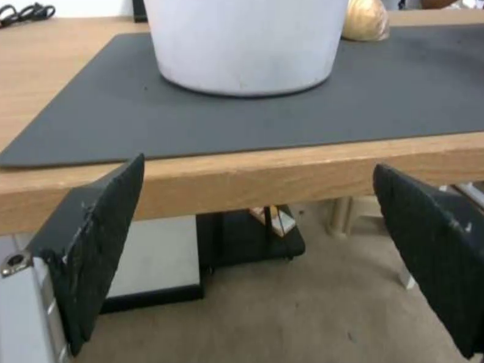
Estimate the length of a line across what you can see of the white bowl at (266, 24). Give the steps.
Actual span ≈ 18.7 cm
Edge pixels: (149, 24), (342, 24)
Span in the image = 342 − 149 = 193 px
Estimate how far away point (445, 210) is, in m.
0.089
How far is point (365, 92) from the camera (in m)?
0.302
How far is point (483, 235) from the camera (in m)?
0.081
